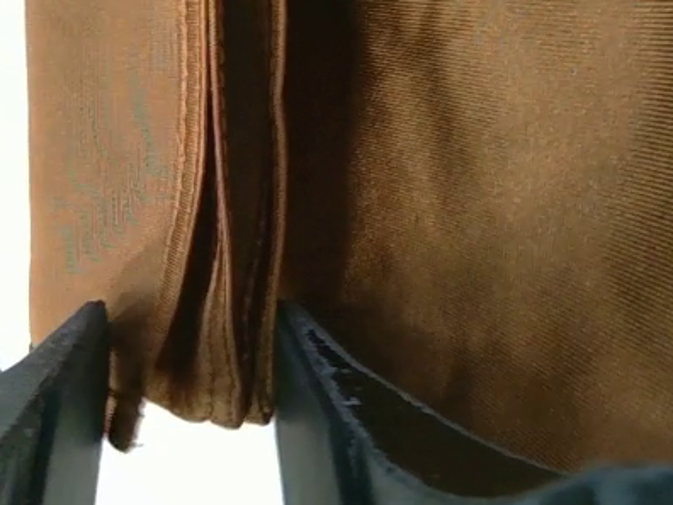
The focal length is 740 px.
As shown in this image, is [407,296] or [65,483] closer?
[65,483]

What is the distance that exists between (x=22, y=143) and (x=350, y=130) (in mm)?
115

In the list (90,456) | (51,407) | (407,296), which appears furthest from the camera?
(407,296)

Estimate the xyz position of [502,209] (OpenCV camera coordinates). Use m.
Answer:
(0.026, -0.007, 0.123)

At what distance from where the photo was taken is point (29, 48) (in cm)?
16.8

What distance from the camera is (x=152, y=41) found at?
0.13m

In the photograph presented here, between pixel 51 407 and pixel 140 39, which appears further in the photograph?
pixel 140 39

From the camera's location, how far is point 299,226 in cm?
14.0

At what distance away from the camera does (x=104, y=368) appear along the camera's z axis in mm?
125

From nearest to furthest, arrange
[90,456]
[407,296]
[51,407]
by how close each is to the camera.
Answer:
[51,407], [90,456], [407,296]

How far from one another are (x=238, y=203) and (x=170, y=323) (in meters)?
0.03

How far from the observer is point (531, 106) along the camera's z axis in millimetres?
117

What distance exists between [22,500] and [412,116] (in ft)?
0.28

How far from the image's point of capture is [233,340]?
127 mm

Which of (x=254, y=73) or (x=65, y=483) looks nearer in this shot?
(x=65, y=483)

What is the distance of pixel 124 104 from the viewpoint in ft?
0.47

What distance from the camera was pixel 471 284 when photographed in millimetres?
128

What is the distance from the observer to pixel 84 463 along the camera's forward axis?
0.10 m

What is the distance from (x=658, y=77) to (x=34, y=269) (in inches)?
5.70

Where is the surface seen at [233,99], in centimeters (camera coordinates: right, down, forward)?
(-1.8, -2.6, 12.5)

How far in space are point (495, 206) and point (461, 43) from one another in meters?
0.03

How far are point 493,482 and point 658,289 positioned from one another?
0.05 metres

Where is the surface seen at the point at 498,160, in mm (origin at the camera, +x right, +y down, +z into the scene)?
(25, -15, 121)
